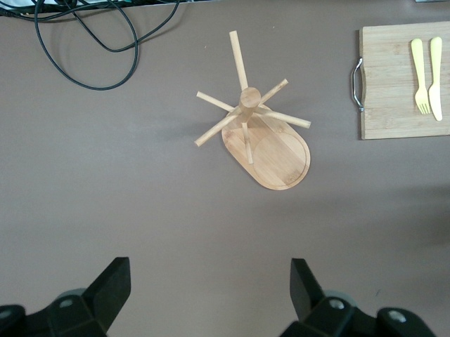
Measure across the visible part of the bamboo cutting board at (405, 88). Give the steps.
True size ≈ 23.8 cm
Opposite edges: (404, 24), (406, 137)
Apparent size = √((406 - 404)² + (137 - 24)²) = 113 px
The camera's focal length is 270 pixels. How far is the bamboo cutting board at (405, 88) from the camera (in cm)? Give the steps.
Depth = focal length × true size / apparent size = 270 × 23.8 / 113 = 56.9 cm
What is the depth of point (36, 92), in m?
0.604
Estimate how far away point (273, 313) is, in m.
0.637
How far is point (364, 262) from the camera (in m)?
0.626
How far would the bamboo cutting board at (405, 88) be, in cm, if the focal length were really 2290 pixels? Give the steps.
Depth = focal length × true size / apparent size = 2290 × 23.8 / 113 = 482.3 cm
